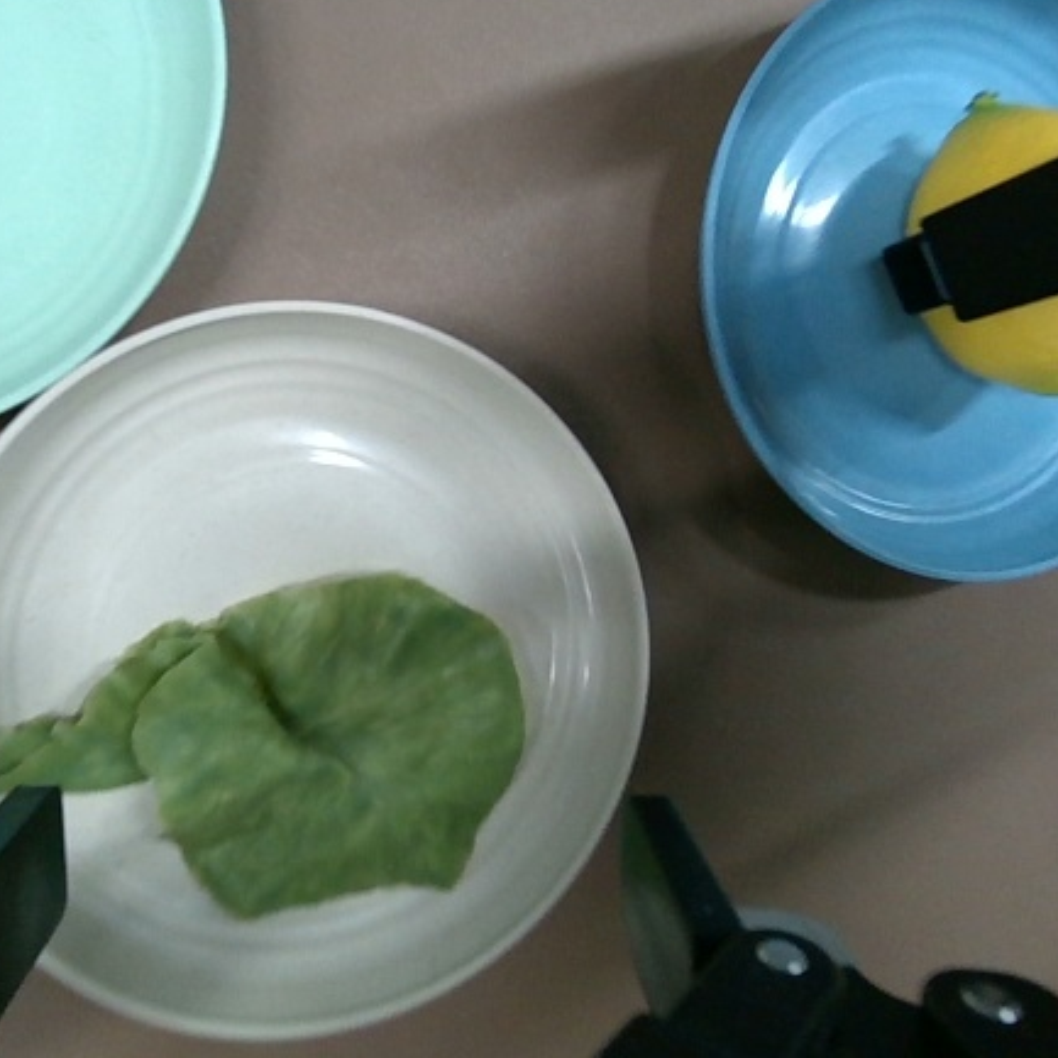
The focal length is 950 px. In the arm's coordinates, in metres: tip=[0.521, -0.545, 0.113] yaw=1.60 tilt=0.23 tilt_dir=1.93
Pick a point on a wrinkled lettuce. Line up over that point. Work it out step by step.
Wrinkled lettuce: at (311, 741)
Going straight down, the gripper lands at: (289, 706)
Gap right in the image ≈ 0.006 m
Gap up in the image ≈ -0.010 m
Image right, in the arm's axes = (cos(yaw), sin(yaw)) = (cos(1.60), sin(1.60)) = (-0.029, 1.000)
Image up, in the arm's axes = (-sin(yaw), cos(yaw)) = (-1.000, -0.029)
Move = gap right · image right + gap up · image up = 0.006 · (-0.029, 1.000) + (-0.010) · (-1.000, -0.029) = (0.010, 0.006) m
Target = tip + move = (0.521, -0.545) + (0.010, 0.006) = (0.531, -0.539) m
Distance to move = √(0.010² + 0.006²) = 0.012 m
Lined up already (within 0.02 m)? 0.012 < 0.02, so yes
